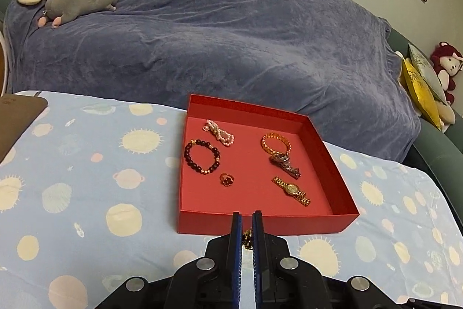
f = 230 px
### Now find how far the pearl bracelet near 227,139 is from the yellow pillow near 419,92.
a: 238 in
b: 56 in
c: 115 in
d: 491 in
b

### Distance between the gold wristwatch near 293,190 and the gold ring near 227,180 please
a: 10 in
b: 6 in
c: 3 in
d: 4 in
d

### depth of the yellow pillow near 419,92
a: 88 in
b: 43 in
b

